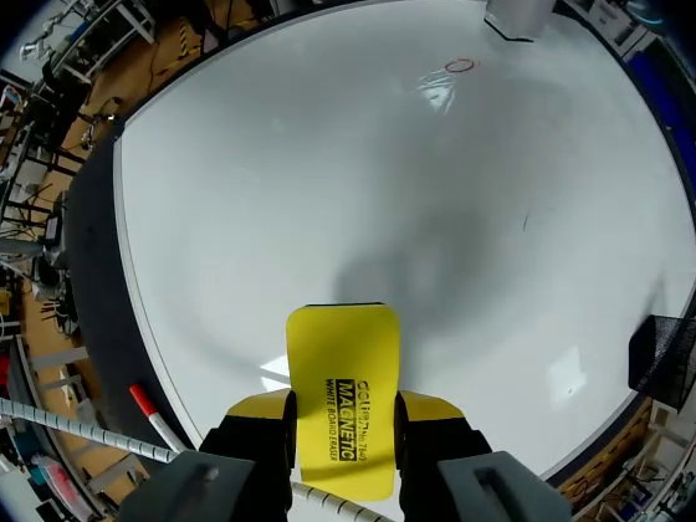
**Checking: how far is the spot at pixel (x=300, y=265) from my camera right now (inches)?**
7.1 in.

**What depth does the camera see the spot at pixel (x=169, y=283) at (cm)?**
18.7 cm.

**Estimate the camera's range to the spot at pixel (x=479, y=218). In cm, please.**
17.4 cm.

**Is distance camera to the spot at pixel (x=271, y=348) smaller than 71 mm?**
No.

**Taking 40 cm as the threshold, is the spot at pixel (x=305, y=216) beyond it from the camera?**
No.

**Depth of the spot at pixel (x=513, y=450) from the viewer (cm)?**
15.3 cm.

